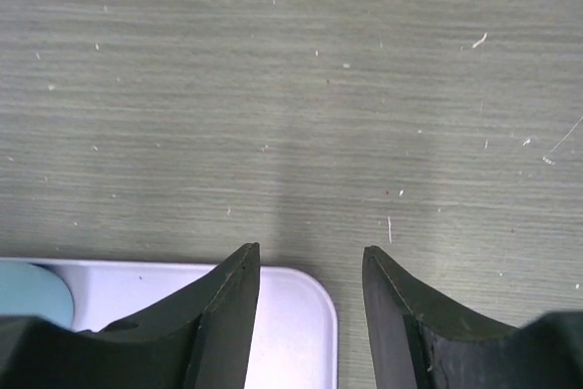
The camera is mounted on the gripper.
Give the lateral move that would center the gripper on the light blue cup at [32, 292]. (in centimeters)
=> 17.1 cm to the left.
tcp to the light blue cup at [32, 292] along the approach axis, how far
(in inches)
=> Approx. 1.2 in.
